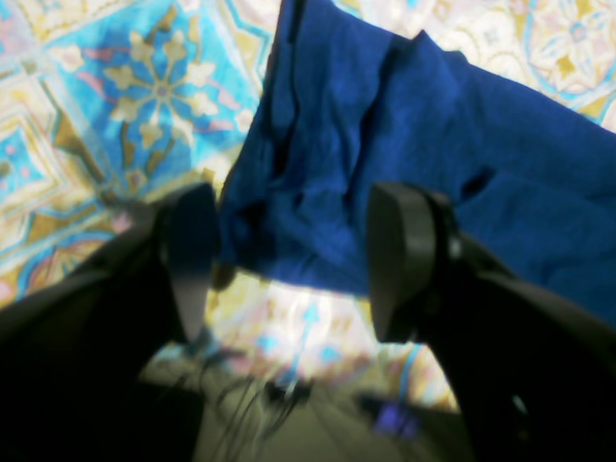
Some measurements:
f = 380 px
Which object has the greater depth, the point at column 323, row 262 or the point at column 63, row 333? Tell me briefly.
The point at column 323, row 262 is the more distant one.
how far away is the point at column 599, row 243 from the camera in this shot
Measure in centimeters. Tell me briefly.
Looks like 25.9 cm.
Which is closer to where the photo was taken from, the point at column 97, row 191 or the point at column 487, row 31? Tell me briefly.
The point at column 97, row 191 is closer.
Looking at this photo, what's the depth of the point at column 341, row 17 (centimeters)? Tell me briefly.
Around 21.1 cm.
What depth does the camera see the point at column 22, row 65 at (centimeters)? Tell me briefly.
It's roughly 19.0 cm from the lens.
